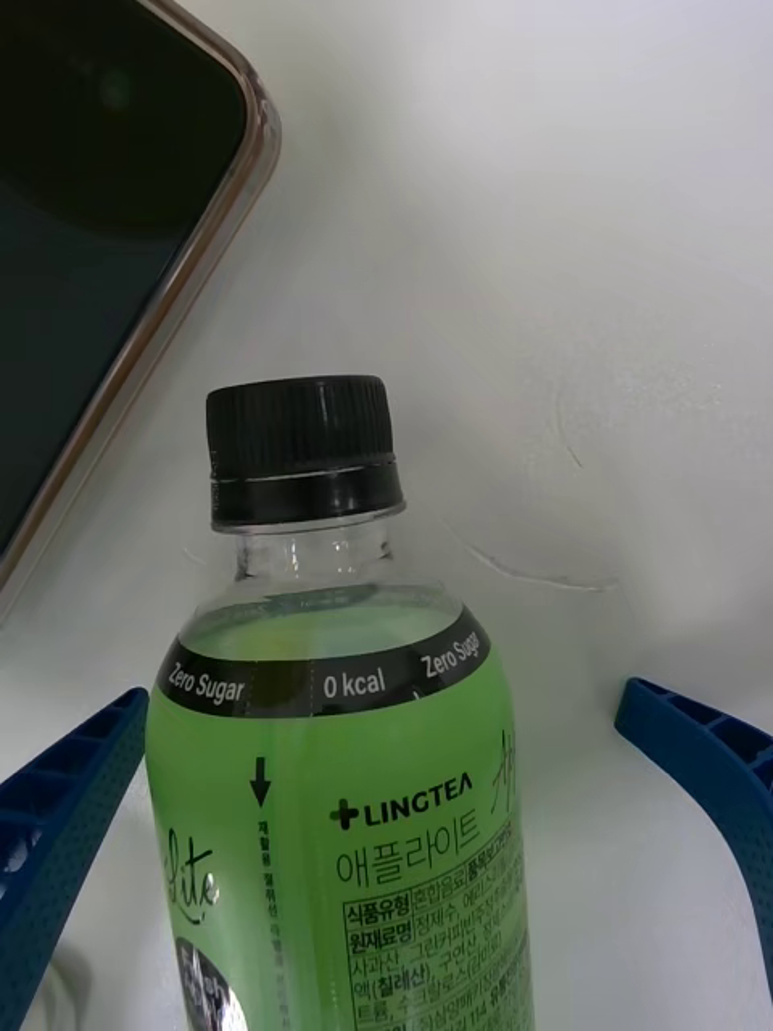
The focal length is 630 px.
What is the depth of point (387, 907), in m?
0.08
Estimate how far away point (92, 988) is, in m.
0.17
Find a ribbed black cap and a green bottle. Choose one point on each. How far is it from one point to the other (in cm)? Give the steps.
Ribbed black cap: at (301, 432), depth ≈ 9.3 cm
Green bottle: at (345, 756), depth ≈ 8.2 cm
Gap in the image plane ≈ 4.4 cm
Depth gap = 9.3 - 8.2 = 1.1 cm
Distance = √(gap in the image plane² + depth gap²) = √(4.4² + 1.1²) = 4.5 cm
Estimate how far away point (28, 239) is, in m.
0.10
